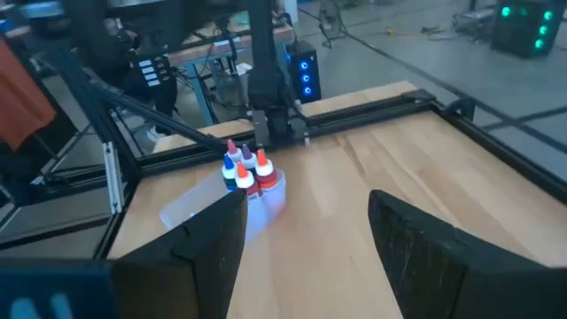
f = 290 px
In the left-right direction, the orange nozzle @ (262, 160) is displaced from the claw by 4 cm left.
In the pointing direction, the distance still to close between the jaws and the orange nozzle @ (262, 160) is 33 cm.
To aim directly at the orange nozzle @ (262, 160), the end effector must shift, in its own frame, down.
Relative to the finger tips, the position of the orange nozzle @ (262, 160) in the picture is higher.
